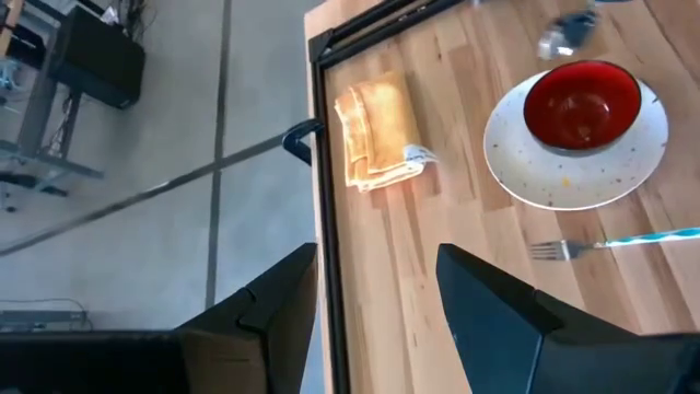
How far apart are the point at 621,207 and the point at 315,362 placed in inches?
54.41

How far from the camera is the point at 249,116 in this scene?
224.2cm

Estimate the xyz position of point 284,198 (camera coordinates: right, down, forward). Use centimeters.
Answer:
(-35.8, -0.8, 187.6)

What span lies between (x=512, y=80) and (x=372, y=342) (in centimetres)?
43.9

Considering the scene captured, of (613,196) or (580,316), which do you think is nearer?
(580,316)

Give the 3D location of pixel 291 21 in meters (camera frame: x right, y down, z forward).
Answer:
(-0.407, -1.187, 2.341)

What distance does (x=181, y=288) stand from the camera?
6.847 feet

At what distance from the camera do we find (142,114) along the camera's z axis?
298.8 centimetres

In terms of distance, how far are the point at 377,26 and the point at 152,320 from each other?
2.195 metres

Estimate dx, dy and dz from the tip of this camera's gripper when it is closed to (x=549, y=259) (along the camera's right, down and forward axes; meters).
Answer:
(0.233, 0.055, 0.325)

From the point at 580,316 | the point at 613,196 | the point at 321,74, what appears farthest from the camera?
the point at 321,74

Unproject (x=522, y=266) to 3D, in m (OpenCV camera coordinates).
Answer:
(0.215, 0.084, 0.448)

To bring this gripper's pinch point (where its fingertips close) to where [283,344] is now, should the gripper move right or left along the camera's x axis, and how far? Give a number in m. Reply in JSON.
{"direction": "left", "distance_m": 0.023}

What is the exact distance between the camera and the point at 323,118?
677 millimetres

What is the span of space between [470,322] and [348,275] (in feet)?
1.623

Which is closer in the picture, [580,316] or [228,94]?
[580,316]

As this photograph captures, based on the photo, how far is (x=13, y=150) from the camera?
101.63 inches

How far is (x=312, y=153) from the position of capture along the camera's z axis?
665 mm

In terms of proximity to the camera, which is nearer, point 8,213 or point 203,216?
point 203,216

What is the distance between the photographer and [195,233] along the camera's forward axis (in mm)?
2174

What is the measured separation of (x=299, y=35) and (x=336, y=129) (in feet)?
6.072

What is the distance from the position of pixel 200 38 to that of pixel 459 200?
3.063 m

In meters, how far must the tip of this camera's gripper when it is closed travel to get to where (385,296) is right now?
0.438

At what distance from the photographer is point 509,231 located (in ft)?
1.535

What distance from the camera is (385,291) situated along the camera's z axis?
53.0 centimetres

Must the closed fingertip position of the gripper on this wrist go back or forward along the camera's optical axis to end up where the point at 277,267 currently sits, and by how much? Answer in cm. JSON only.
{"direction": "back", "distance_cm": 2.4}

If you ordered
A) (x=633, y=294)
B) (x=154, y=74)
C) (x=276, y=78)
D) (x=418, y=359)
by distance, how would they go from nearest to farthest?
(x=633, y=294) < (x=418, y=359) < (x=276, y=78) < (x=154, y=74)
